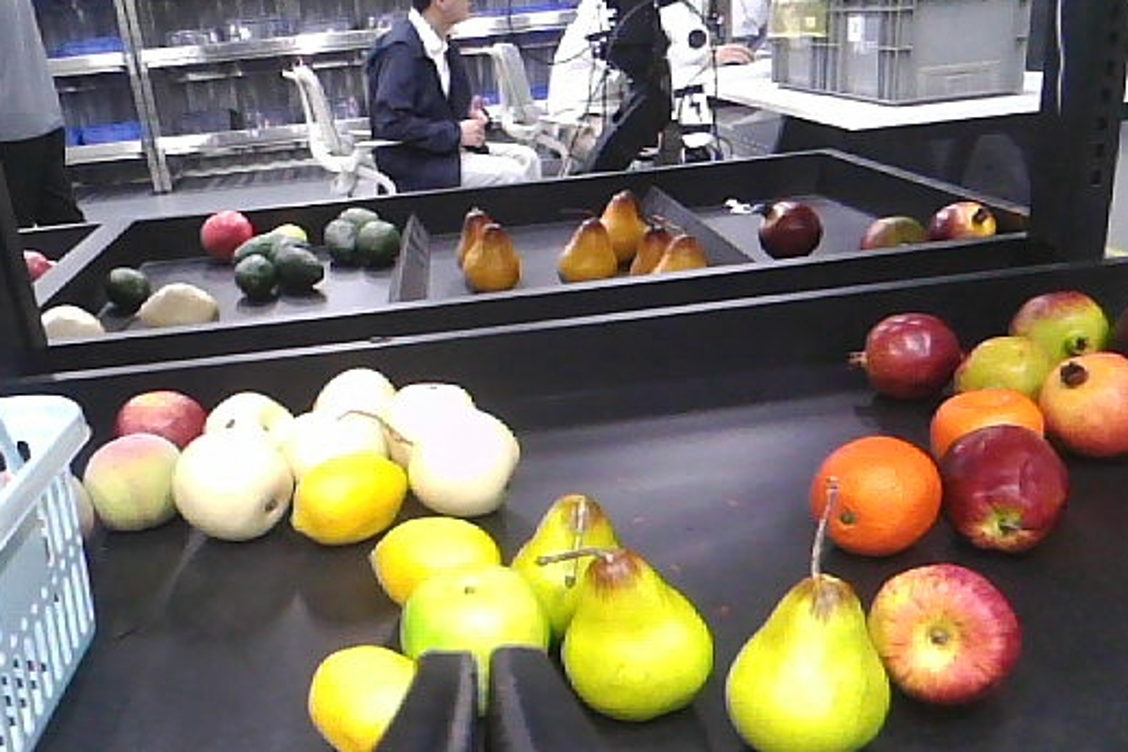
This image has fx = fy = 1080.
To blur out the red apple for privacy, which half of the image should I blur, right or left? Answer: right
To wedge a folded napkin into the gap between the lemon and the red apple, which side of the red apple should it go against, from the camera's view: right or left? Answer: left
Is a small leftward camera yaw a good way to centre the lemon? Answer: yes
